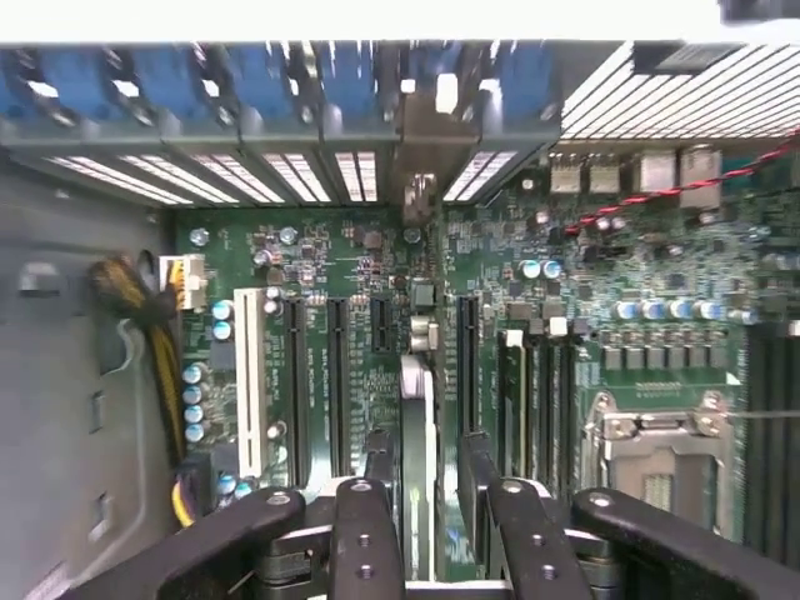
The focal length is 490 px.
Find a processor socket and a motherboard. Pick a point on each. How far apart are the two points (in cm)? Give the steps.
Processor socket: pixel (670, 459), depth ≈ 23.8 cm
Motherboard: pixel (590, 346), depth ≈ 23.7 cm
Difference across the image ≈ 6.8 cm
Depth difference = 23.8 − 23.7 = 0.1 cm
Distance = √(difference across the image² + depth difference²) = √(6.8² + 0.1²) = 6.8 cm
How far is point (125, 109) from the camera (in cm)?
11.9
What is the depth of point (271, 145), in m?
0.129
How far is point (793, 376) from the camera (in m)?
0.240
